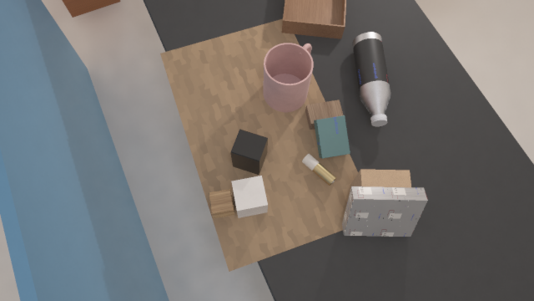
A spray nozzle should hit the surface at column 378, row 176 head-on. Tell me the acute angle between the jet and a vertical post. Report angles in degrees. 0
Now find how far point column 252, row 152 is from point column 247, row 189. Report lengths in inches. 2.6
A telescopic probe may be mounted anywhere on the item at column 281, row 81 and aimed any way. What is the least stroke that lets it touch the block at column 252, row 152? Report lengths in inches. 3.7
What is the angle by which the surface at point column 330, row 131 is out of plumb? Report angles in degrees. 66
